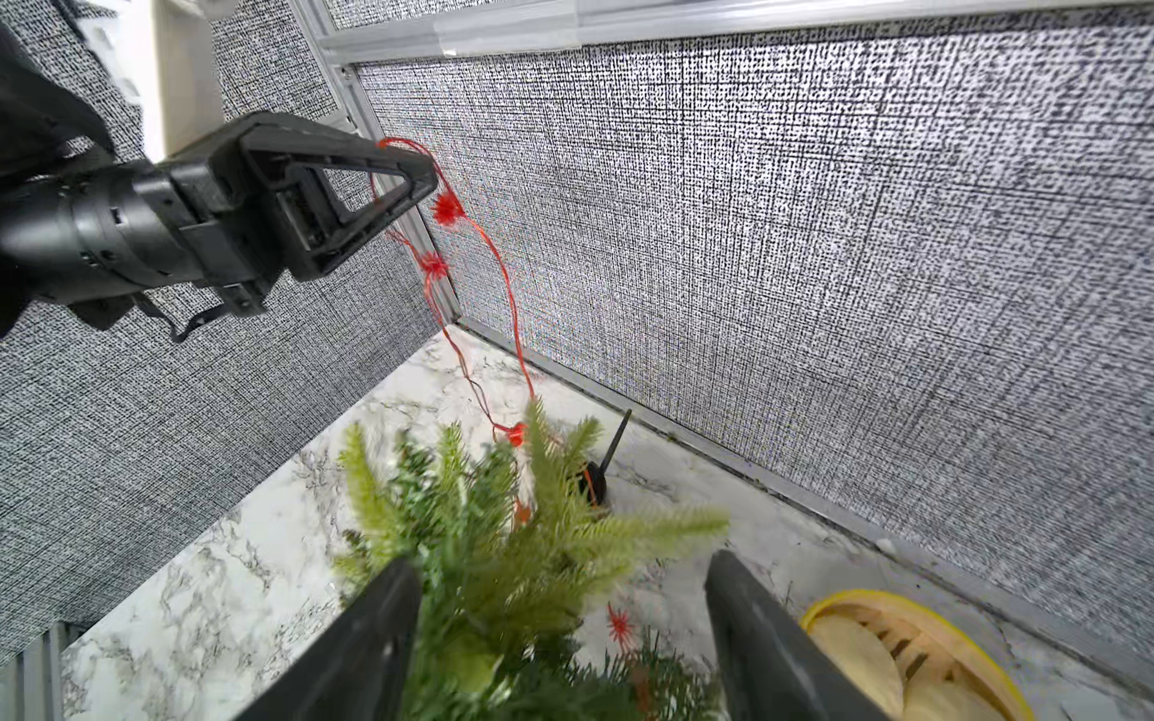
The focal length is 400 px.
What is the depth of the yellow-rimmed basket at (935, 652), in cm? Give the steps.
Physical span ≈ 5.5 cm
Opposite edges: (912, 681), (944, 619)
Apparent span = √((944 − 912)² + (681 − 619)²) = 70 px
Distance = focal length × physical span ÷ apparent span = 400 × 5.5 ÷ 70 = 31.4 cm
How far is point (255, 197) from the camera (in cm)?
17.4
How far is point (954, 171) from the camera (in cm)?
23.6
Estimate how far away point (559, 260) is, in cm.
55.9
